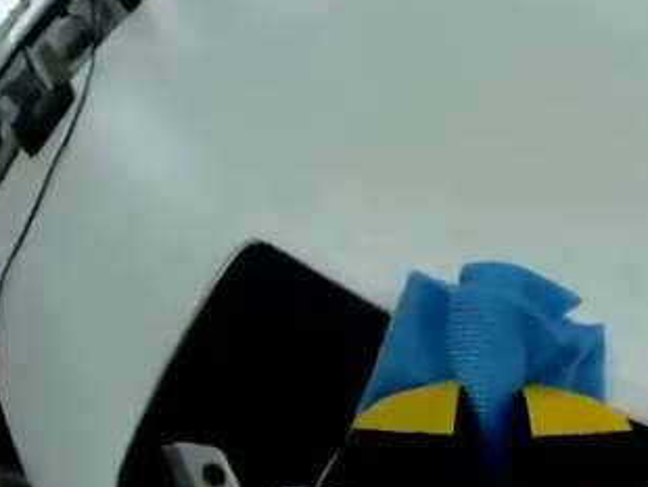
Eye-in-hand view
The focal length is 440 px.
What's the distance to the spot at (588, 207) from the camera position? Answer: Looks like 138 mm.
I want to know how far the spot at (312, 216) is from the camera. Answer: Around 197 mm.
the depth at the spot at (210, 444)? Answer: Roughly 168 mm from the viewpoint.
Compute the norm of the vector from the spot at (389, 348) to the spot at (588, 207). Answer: It's about 88 mm.
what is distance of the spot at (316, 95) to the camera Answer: It's roughly 238 mm from the lens.
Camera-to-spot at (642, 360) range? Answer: 109 mm.
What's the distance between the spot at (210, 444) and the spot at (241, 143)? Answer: My estimate is 160 mm.
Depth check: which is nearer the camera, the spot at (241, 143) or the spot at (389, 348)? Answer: The spot at (389, 348), I think.
